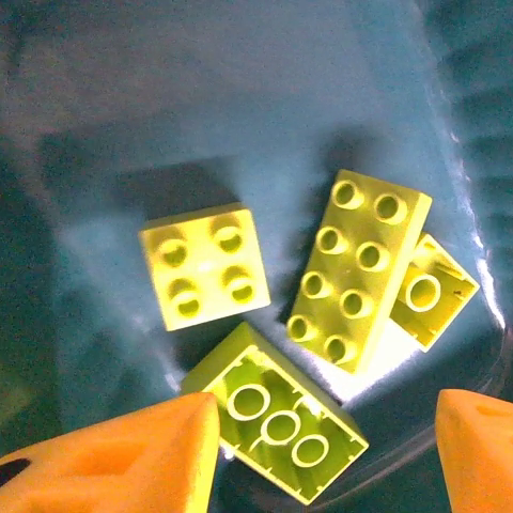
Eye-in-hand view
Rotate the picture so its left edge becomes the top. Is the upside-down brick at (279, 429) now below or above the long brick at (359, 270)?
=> above
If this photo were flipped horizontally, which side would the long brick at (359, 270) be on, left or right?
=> left
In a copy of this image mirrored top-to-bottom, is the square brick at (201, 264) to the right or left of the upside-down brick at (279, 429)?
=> left
